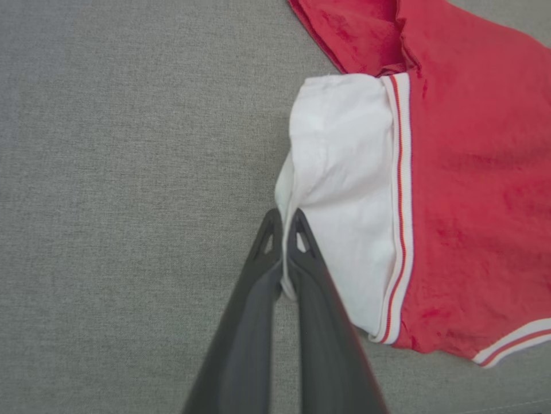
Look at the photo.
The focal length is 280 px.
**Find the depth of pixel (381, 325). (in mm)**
170 mm

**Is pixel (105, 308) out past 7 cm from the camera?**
yes

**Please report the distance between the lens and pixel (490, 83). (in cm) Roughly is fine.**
21 cm

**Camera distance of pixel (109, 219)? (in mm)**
176 mm

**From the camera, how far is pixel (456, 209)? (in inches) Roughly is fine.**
8 in

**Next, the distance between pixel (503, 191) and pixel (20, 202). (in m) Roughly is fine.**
0.33 m

